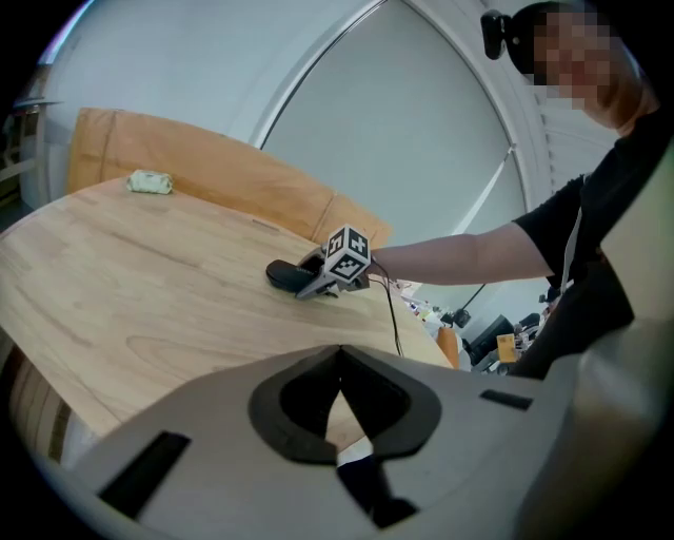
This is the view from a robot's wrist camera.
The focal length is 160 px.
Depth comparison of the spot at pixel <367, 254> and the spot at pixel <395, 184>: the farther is the spot at pixel <395, 184>.
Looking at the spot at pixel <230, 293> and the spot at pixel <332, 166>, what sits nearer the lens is the spot at pixel <230, 293>.
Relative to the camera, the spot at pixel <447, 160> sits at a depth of 89.9 cm.
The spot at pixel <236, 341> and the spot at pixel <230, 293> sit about 10.3 cm from each other.
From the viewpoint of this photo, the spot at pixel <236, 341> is 21.0 cm away.
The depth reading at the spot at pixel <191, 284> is 23.2 cm.
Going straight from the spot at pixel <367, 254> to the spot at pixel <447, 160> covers 122.7 cm.
